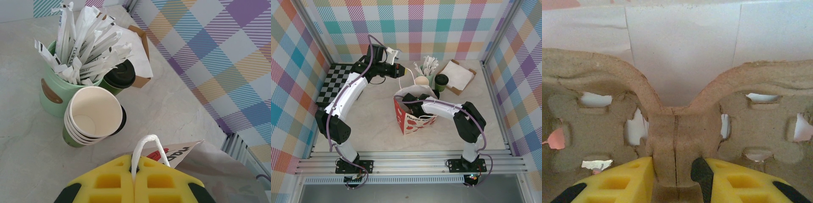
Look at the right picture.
What's the depth to the pulp carrier seen at (668, 144)?
(A) 49mm (B) 84mm (C) 29mm (D) 17mm
(B)
How far is the pulp carrier seen at (668, 144) laterally from where the fingertips are? In millimetres, please.
left: 5mm
